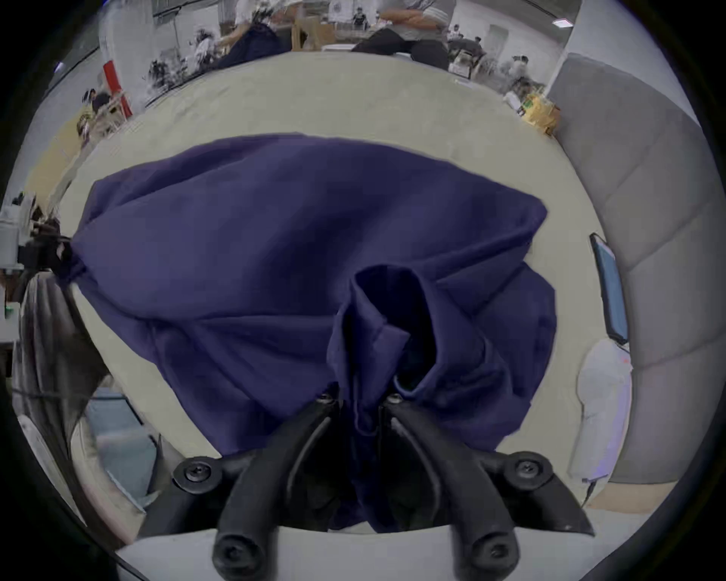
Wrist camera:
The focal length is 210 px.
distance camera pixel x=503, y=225 14.3 cm
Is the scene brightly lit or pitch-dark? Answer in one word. Bright
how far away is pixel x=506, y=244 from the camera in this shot 14.1 cm
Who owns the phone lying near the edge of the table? The photo can't show who owns the phone.
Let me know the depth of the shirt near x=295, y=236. 12.6 cm
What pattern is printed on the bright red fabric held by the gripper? The fabric held by the gripper is not red but plain dark blue, with no printed pattern visible.
